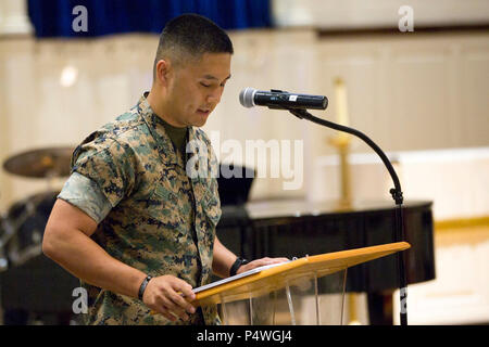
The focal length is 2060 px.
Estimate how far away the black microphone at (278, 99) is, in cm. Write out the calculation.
Edges: (238, 96), (328, 103)
Real span across the view: about 18.2 cm
Span in pixels = sqrt((328 - 238)^2 + (103 - 96)^2) = 90 px
Depth = focal length * real span / span in pixels = 2060 * 18.2 / 90 = 416.6 cm
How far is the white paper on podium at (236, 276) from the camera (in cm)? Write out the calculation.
Edges: (193, 292), (289, 260)
Real span across the view: about 19.5 cm
Span in pixels = sqrt((289 - 193)^2 + (292 - 260)^2) = 101 px
Depth = focal length * real span / span in pixels = 2060 * 19.5 / 101 = 397.7 cm
